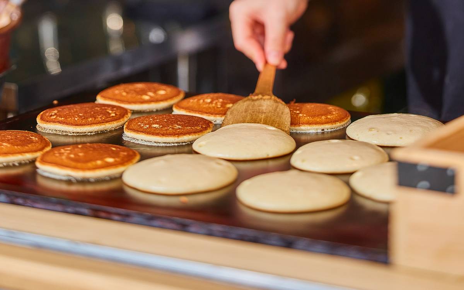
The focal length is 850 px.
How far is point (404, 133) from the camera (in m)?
0.940
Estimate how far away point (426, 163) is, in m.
0.633
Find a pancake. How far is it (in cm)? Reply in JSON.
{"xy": [180, 174], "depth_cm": 81.0}
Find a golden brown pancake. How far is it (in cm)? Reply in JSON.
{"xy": [86, 161], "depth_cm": 84.6}
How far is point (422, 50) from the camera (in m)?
1.266
